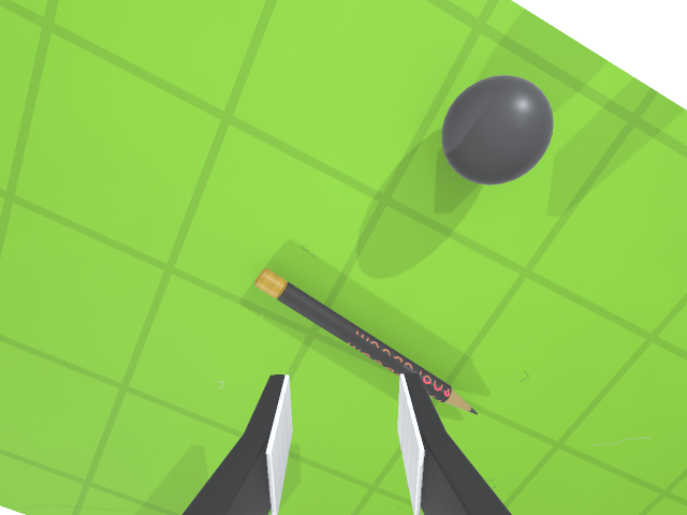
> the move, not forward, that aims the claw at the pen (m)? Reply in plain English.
To face the pen head-on, the hand should translate 0.004 meters to the right and 0.006 meters up.
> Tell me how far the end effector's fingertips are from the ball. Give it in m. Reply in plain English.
The distance from the fingertips to the ball is 0.085 meters.
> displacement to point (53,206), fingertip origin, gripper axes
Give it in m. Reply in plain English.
The TCP reaches point (53,206) after a tool-frame translation of 0.102 meters to the left, 0.053 meters up and 0.037 meters forward.
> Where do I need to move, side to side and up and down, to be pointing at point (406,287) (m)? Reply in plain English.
Getting the TCP in line with point (406,287) takes 0.023 meters to the right and 0.023 meters up.
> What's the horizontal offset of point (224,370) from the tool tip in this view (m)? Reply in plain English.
The lateral offset of point (224,370) from the gripper fingertips is 0.048 meters to the left.
